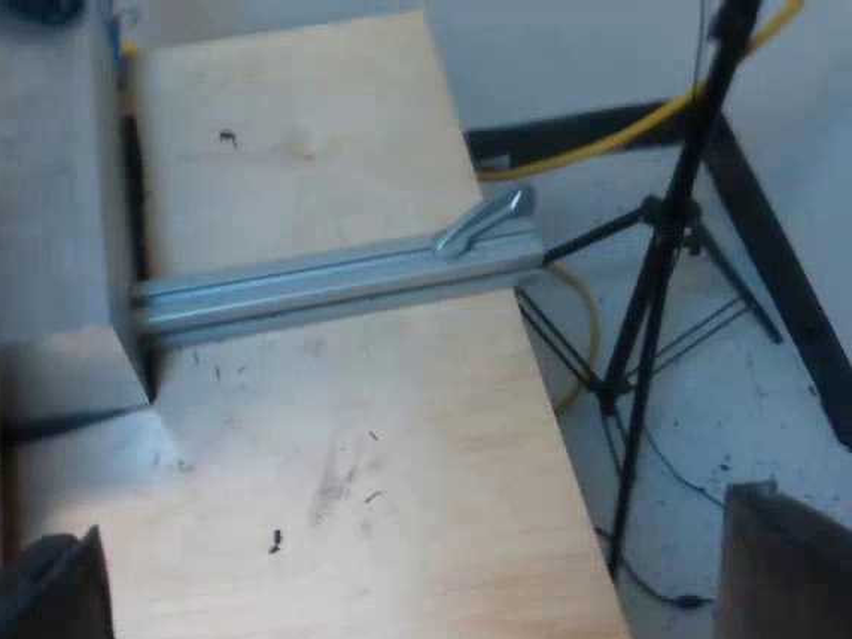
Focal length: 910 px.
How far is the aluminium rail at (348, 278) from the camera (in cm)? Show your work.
True size ≈ 23.4 cm
Edges: (146, 334), (533, 229)
Size in the image = √((533 − 146)² + (334 − 229)²) = 401 px
Depth = focal length × true size / size in the image = 910 × 23.4 / 401 = 53.1 cm
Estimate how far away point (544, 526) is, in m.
0.471
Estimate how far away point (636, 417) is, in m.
1.106
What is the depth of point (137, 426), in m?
0.506
